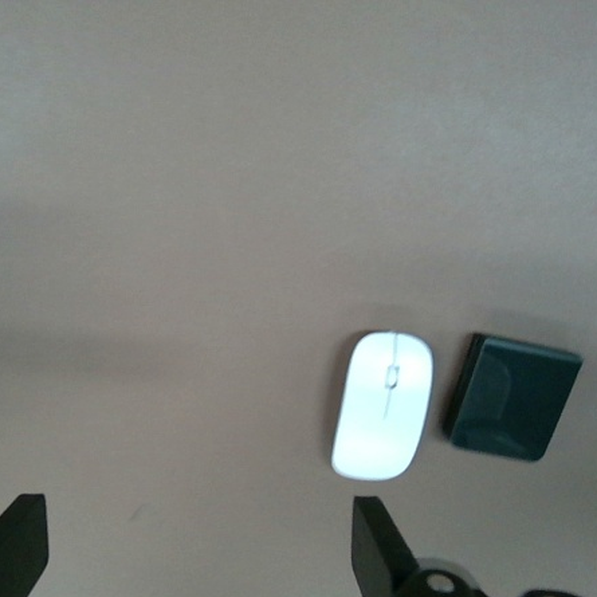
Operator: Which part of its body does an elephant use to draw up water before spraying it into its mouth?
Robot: An elephant uses its trunk to draw up water.
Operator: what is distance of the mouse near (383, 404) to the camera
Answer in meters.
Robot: 0.350
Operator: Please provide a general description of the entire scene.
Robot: The photograph shows a plain, greyish-brown surface viewed from above, with a pale object and a dark, glossy, squarish object lying side by side towards the right. Dark parts of a gripper are visible along the bottom edge. The remainder of the surface is largely empty, with soft shadows across it.
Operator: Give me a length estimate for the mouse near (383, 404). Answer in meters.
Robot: 0.108
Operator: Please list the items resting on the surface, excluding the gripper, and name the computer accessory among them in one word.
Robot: Mouse
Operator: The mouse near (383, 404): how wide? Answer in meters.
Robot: 0.058
